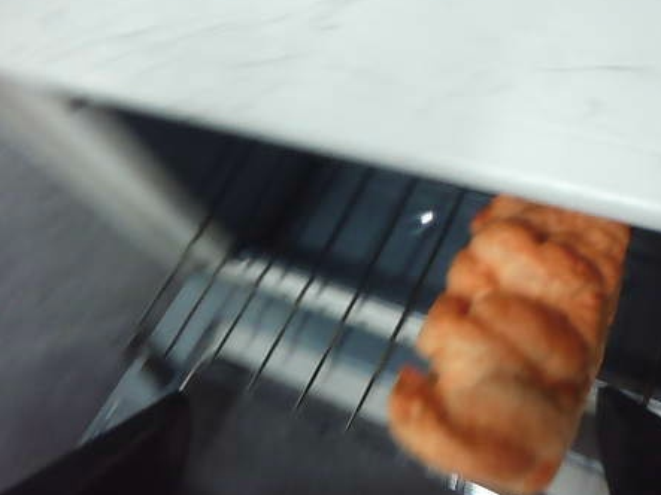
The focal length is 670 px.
nearer to lens (the surface at [281, 249] / the surface at [126, 23]): the surface at [126, 23]
the surface at [72, 194] camera range: 49.5 cm
measured depth of the surface at [66, 18]: 21.1 cm
farther from camera (the surface at [528, 340] vs the surface at [606, 5]): the surface at [528, 340]
depth to the surface at [331, 35]: 16.4 cm
straight-line distance the surface at [72, 194] to the surface at [281, 249]: 21.3 cm
